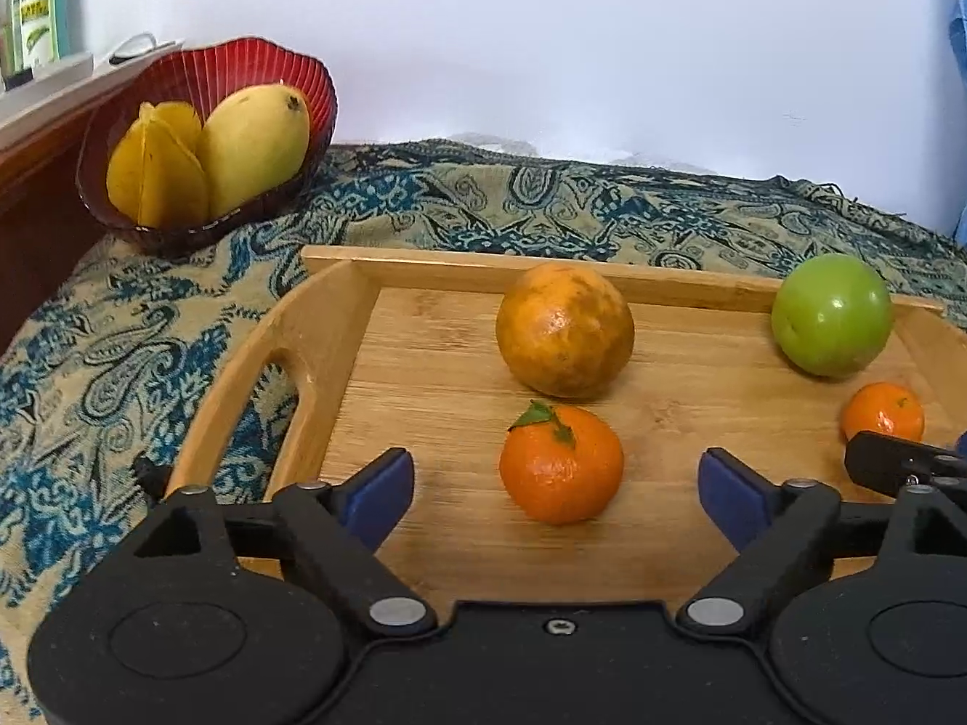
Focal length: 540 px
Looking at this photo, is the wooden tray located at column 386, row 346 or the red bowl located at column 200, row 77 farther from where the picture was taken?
the red bowl

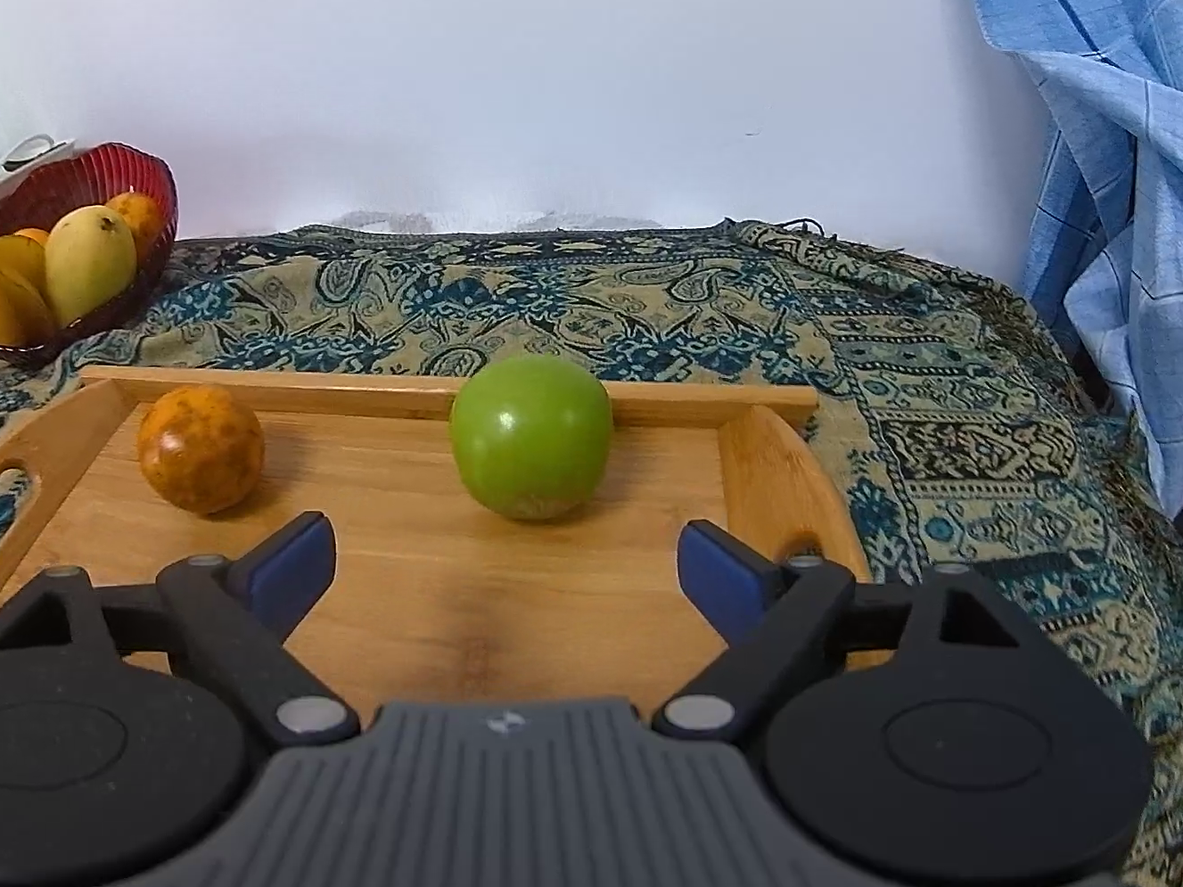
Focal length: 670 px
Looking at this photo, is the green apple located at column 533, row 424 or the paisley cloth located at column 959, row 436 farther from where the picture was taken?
the paisley cloth

